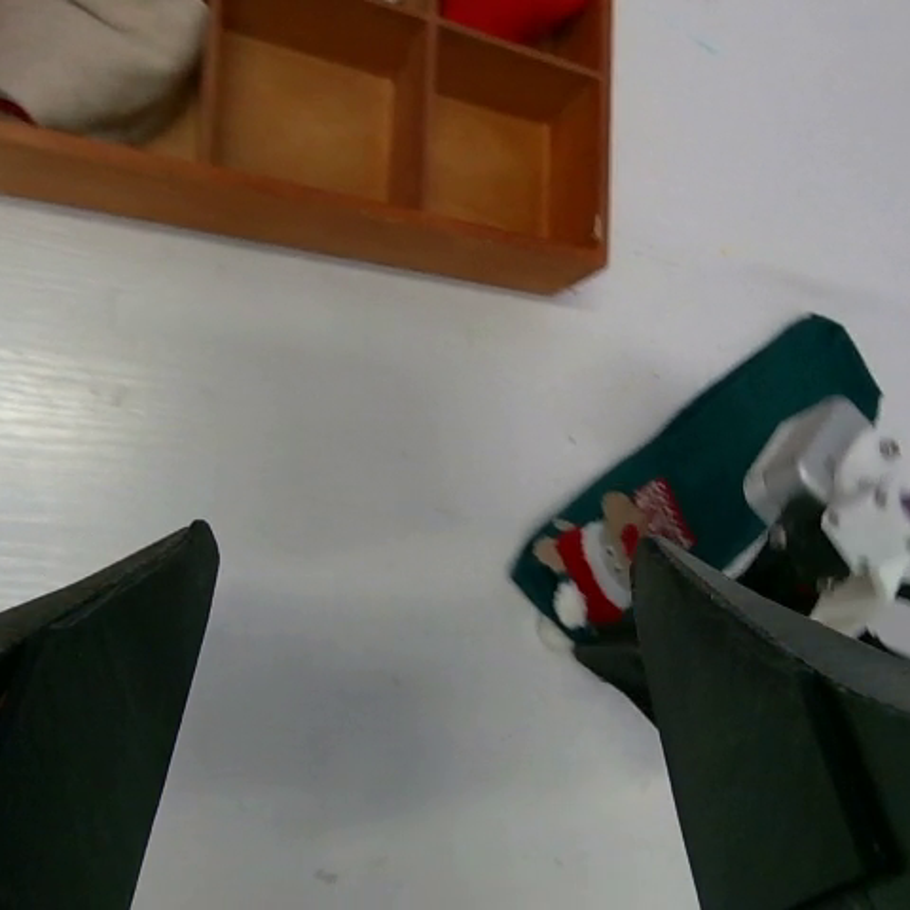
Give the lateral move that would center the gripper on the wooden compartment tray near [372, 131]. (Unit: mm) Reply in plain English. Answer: With respect to the gripper tips, the lateral displacement of the wooden compartment tray near [372, 131] is 33 millimeters to the left.
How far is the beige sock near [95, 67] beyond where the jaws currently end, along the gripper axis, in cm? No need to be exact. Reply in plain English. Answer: Along the gripper's pointing direction, the beige sock near [95, 67] lies ahead of the fingertips by 18 centimeters.
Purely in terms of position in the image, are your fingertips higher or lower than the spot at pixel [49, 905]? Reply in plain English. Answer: The fingertips are higher in the image.
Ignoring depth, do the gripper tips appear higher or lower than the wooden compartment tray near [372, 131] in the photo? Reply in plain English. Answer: The gripper tips are lower in the photo.
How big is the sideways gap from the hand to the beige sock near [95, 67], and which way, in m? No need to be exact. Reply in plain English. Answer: The horizontal offset in the image from the tool tip to the beige sock near [95, 67] is 0.12 meters to the left.
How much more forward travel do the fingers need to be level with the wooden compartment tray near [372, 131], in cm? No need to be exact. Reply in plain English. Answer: Along the gripper's pointing direction, the wooden compartment tray near [372, 131] lies ahead of the fingertips by 25 centimeters.
